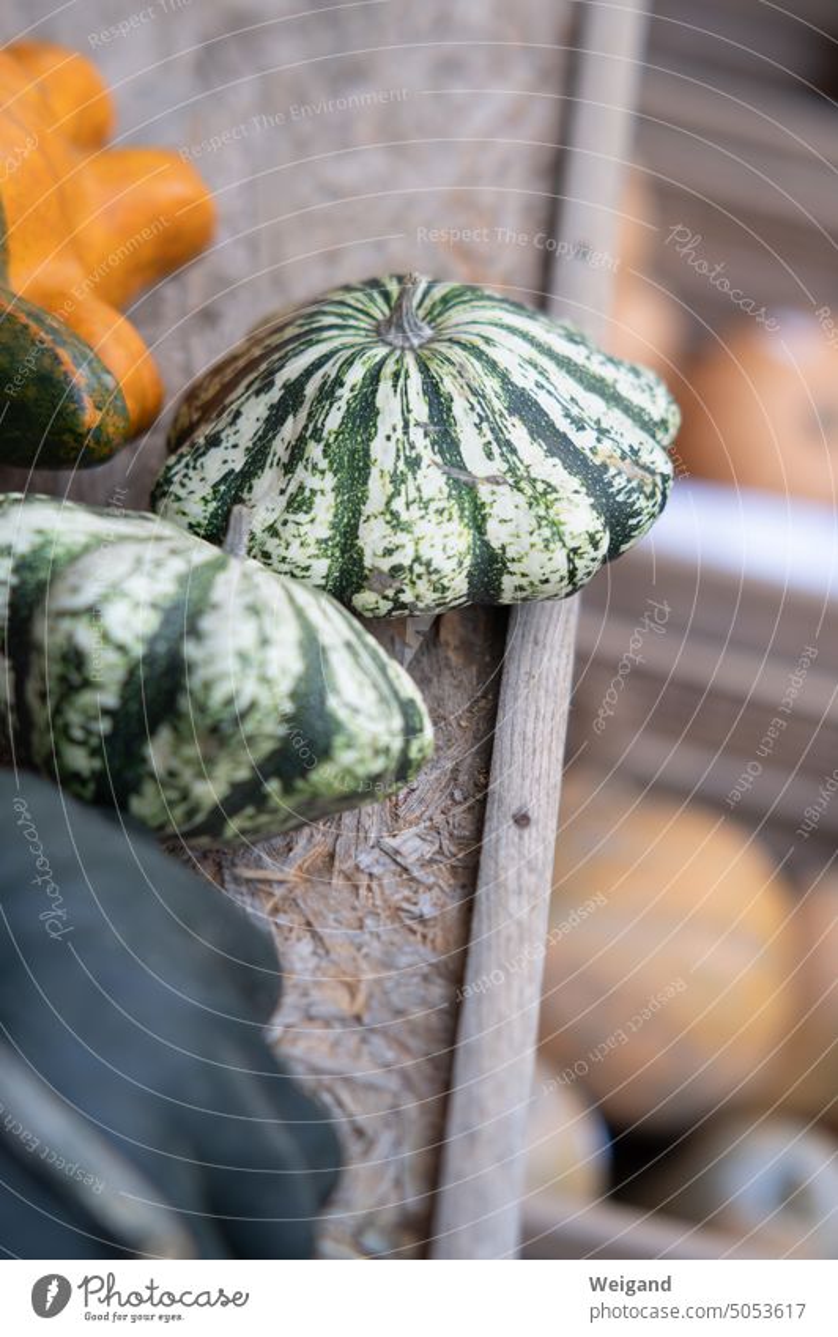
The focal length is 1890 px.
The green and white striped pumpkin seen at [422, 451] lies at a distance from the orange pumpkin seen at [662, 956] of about 301 millimeters.
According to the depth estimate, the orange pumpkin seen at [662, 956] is 755 millimeters from the camera.
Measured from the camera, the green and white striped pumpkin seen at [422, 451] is 532 millimeters away.
